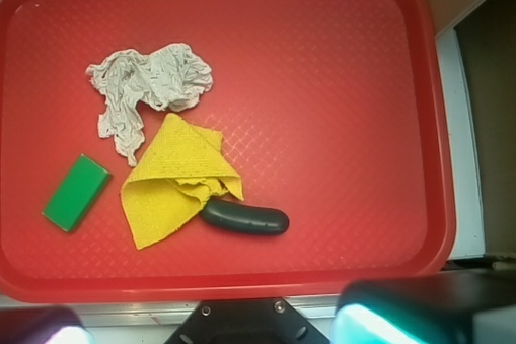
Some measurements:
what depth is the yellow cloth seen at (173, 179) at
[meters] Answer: 0.260 meters
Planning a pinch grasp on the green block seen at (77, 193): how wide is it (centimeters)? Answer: 3.1 centimeters
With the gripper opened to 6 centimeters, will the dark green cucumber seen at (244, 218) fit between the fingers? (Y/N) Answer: Y
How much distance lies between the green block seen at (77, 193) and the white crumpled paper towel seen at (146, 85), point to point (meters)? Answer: 0.104 meters
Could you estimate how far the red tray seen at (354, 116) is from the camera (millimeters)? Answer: 295 millimeters
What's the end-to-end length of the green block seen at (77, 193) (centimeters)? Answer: 6.2 centimeters
